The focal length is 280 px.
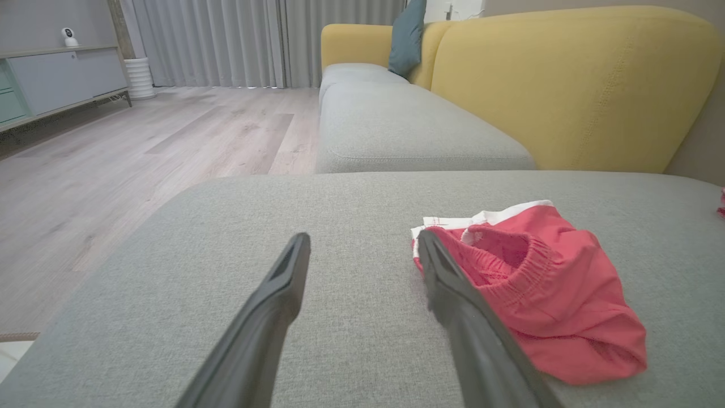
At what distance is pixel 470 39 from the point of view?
1119 mm

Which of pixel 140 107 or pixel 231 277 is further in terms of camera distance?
pixel 140 107

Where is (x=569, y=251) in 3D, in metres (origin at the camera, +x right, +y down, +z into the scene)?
(0.146, 0.025, 0.191)

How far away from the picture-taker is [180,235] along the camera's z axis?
1.056 feet

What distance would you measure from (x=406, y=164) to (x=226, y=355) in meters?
0.623

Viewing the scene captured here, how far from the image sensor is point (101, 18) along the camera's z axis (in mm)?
2351

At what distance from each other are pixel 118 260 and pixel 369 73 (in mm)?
1868

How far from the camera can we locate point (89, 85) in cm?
192.4

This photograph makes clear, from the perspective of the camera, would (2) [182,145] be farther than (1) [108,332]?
Yes

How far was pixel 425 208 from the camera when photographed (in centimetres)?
36.1

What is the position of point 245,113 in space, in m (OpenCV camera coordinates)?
(-0.976, -0.863, 2.292)

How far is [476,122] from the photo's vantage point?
85.1cm

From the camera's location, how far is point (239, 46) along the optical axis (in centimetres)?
317.0

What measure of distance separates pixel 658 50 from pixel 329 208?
73.5cm

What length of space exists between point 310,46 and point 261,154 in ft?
8.047

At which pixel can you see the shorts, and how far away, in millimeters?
(544, 289), 175 millimeters

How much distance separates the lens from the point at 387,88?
125.4 centimetres

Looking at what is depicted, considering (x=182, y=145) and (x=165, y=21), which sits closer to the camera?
(x=182, y=145)
